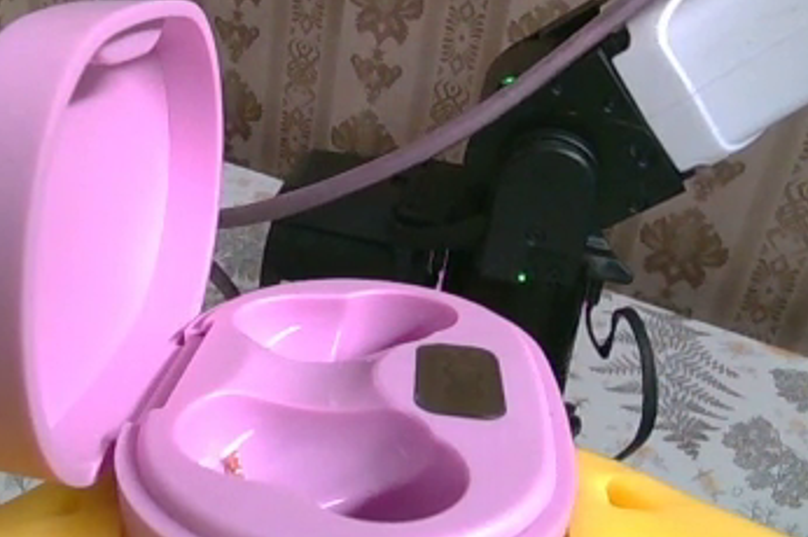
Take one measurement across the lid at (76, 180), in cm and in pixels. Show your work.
Physical span ~ 3.7 cm
Edge pixels: (37, 474), (100, 2)
Apparent span = sqrt((100 - 37)**2 + (474 - 2)**2) = 476 px
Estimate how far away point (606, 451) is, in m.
0.541
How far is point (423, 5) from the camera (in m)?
0.748
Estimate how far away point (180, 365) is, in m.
0.092
